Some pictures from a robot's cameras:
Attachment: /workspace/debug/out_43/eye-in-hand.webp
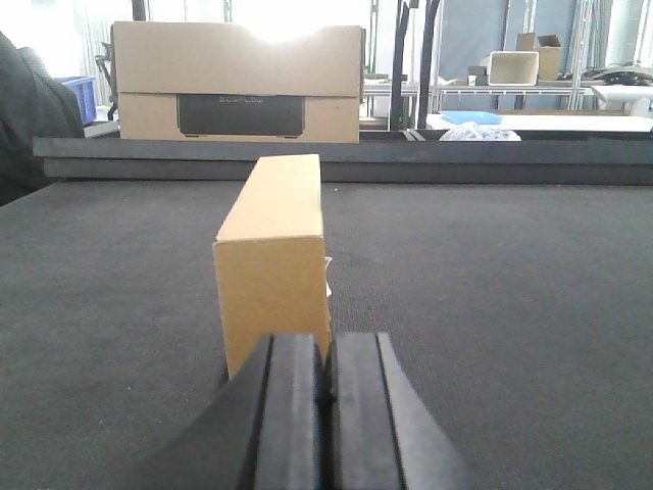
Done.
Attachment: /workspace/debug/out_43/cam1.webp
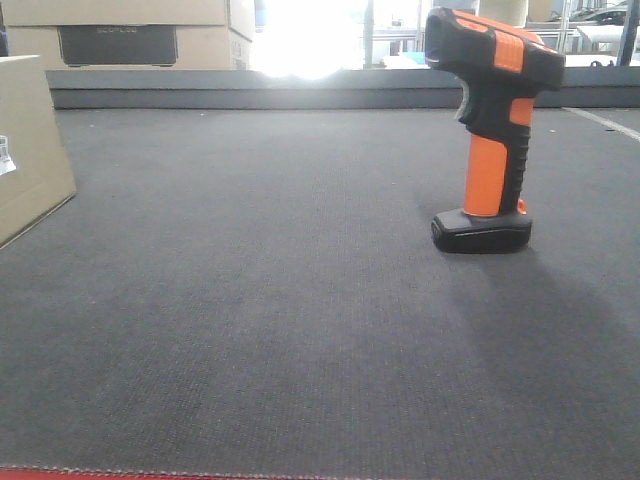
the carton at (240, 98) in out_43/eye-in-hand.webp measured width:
8 in
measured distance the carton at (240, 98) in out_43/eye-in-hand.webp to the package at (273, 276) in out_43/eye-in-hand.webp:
29 in
